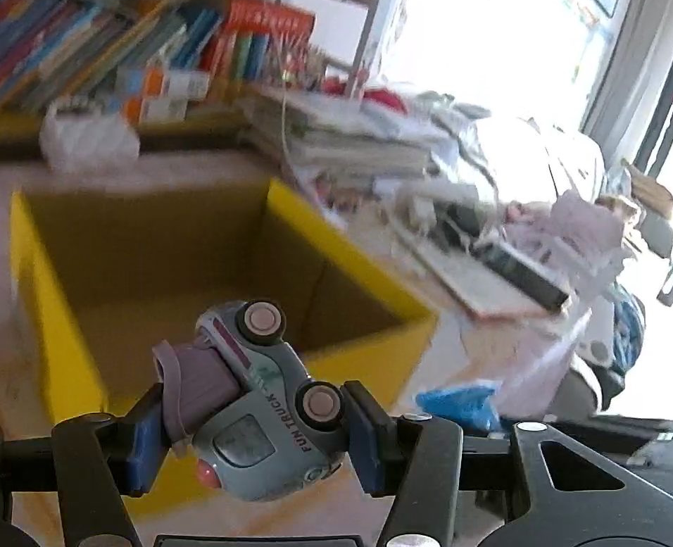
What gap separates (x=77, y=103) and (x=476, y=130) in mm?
1267

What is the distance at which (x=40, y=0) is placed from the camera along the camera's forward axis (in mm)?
568

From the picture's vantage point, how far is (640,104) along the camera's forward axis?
10.516 feet

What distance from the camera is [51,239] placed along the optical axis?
361 millimetres

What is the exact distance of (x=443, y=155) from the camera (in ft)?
3.02

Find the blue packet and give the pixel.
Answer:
(460,405)

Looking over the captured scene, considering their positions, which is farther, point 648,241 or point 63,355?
point 648,241

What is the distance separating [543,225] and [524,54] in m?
1.10

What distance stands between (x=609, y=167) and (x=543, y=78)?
1.33m

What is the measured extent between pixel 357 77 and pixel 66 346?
880 mm

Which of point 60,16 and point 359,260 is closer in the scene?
point 359,260

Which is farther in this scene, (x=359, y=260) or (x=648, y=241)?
(x=648, y=241)

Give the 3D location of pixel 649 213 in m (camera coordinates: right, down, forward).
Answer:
(2.050, -0.372, 2.968)

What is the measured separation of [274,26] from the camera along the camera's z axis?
91.9 cm

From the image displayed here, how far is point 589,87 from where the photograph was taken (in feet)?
9.92

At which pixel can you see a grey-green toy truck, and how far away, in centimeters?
(260,415), 12.7 centimeters

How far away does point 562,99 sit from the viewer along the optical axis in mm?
2735

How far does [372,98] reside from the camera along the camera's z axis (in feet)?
3.54

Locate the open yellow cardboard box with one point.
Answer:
(63,338)

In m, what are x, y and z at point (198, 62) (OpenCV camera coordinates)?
(-0.228, -0.363, 0.827)
